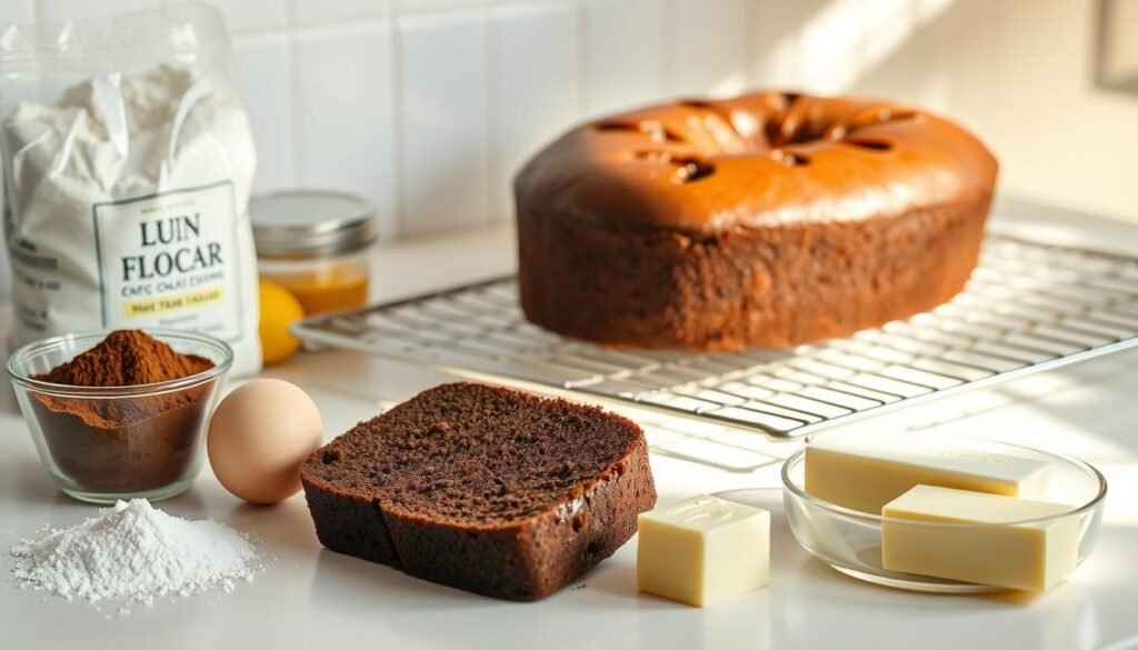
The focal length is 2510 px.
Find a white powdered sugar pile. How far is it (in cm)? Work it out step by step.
Location: (135, 556)
Edges: (16, 560), (255, 551)
Size in pixels = √((255 - 16)² + (560 - 551)²) = 239 px
Real size ≈ 8.9 cm
Distance = focal length × real size / size in pixels = 2510 × 8.9 / 239 = 93.5 cm
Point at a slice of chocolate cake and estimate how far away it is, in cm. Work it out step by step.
Location: (481, 490)
Edges: (307, 490), (652, 486)
Size in pixels = √((652 - 307)² + (490 - 486)²) = 345 px
Real size ≈ 13.1 cm
Distance = focal length × real size / size in pixels = 2510 × 13.1 / 345 = 95.3 cm
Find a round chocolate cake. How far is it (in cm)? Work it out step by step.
Location: (750, 222)
Edges: (521, 242), (989, 198)
Size in pixels = √((989 - 521)² + (242 - 198)²) = 470 px
Real size ≈ 21.9 cm
Distance = focal length × real size / size in pixels = 2510 × 21.9 / 470 = 117.0 cm
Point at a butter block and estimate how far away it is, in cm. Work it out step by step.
Location: (910, 468)
Edges: (806, 468), (1049, 472)
Size in pixels = √((1049 - 806)² + (472 - 468)²) = 243 px
Real size ≈ 9.2 cm
Distance = focal length × real size / size in pixels = 2510 × 9.2 / 243 = 95.0 cm
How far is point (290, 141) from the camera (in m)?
1.366
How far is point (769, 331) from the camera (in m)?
1.156
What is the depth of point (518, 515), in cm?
91.3
